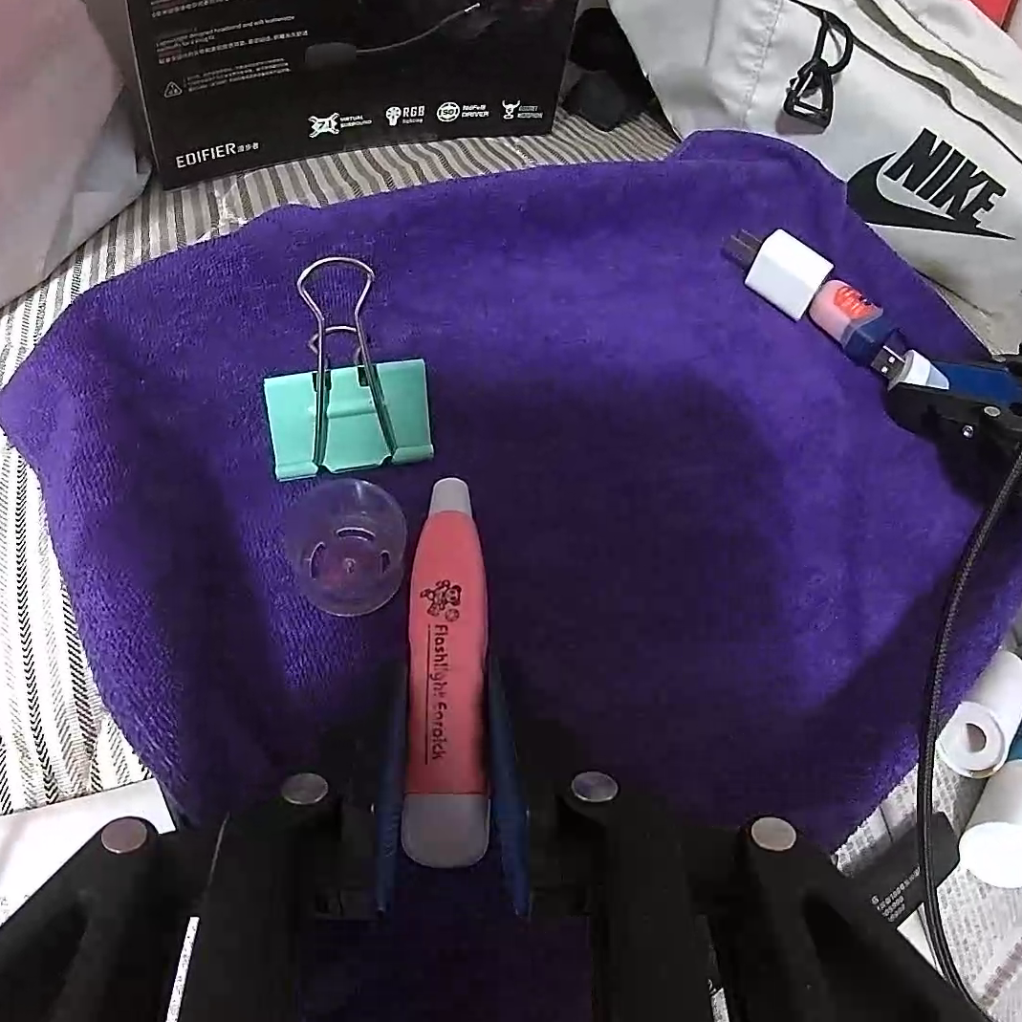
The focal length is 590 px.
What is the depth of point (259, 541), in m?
0.139
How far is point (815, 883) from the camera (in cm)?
5.2
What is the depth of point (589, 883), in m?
0.063
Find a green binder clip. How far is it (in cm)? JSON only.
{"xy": [355, 417], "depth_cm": 14.4}
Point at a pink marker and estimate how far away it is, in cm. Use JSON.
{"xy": [445, 817], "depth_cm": 10.3}
